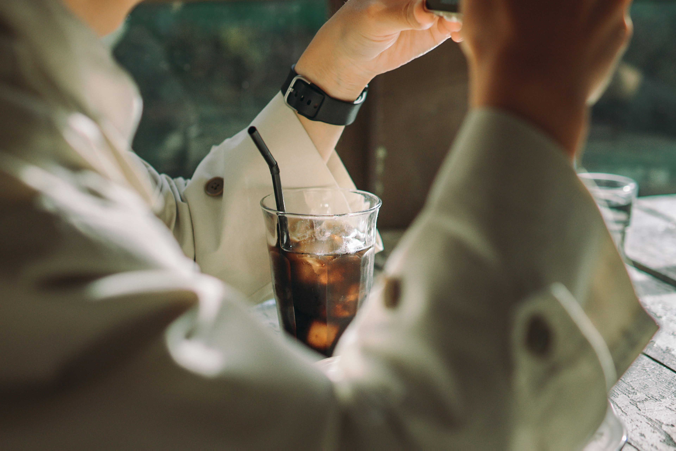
viewer distance to the bent straw at <274, 183> ... 0.564 metres.
the second glass in background at <613, 201> depth beyond the wristwatch at <318, 101> ... 0.163 metres.
the drinking glass at <321, 260> camera distance ... 0.533 metres.
farther item, point <416, 120> vs point <239, 208> ... Point <416, 120>.
depth reading for point <108, 218> ... 0.347 metres.
the second glass in background at <613, 201> / the bent straw at <274, 183> distance ... 0.395 metres.
estimated depth of point <420, 272> ... 0.367 metres.
point-to-point distance point <416, 120>–the wristwatch at <318, 101> ... 0.423 metres.
